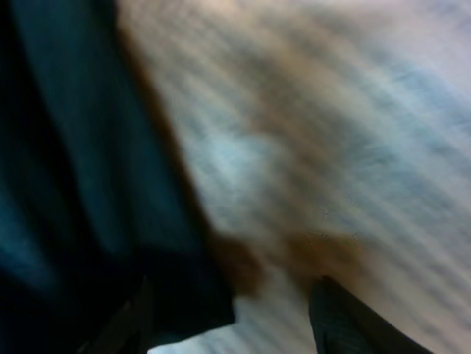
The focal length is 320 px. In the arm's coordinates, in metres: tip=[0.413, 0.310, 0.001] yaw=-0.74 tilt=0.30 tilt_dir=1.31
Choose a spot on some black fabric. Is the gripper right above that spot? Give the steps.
Black fabric: pixel (55, 217)
Going straight down, the gripper lands at: (233, 281)
Gap right in the image ~ -0.054 m
Gap up in the image ~ 0.020 m
Image right, in the arm's axes = (cos(yaw), sin(yaw)) = (cos(-0.74), sin(-0.74)) = (0.738, -0.674)
Image up, in the arm's axes = (-sin(yaw), cos(yaw)) = (0.674, 0.738)
Move = gap right * image right + gap up * image up = -0.054 * (0.738, -0.674) + 0.020 * (0.674, 0.738) = (-0.026, 0.051) m
New position = tip + move = (0.413, 0.310) + (-0.026, 0.051) = (0.387, 0.361) m
Length of the move = sqrt((-0.026)**2 + 0.051**2) = 0.057 m
Lined up (within 0.02 m)? 0.057 >= 0.02, so no
